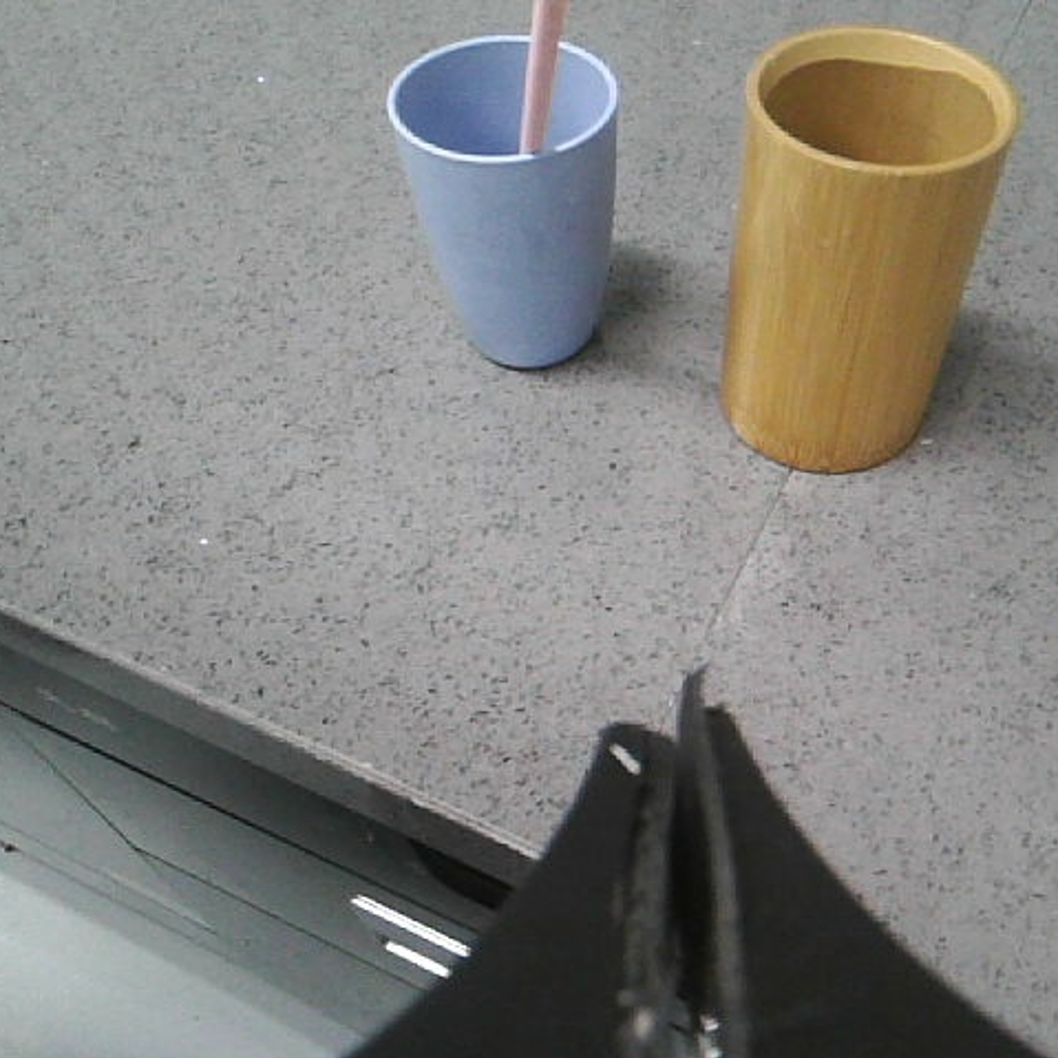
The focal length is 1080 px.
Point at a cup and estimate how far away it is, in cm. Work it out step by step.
Location: (506, 197)
Edges: (419, 221), (614, 162)
Apparent span = √((614 - 419)² + (221 - 162)²) = 204 px
Actual span ≈ 7.2 cm
Distance = focal length × actual span / apparent span = 1080 × 7.2 / 204 = 38.1 cm
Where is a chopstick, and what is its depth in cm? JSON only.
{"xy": [542, 69], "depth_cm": 31.1}
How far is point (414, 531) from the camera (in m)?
0.391
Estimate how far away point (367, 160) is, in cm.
53.2
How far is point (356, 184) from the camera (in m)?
0.520
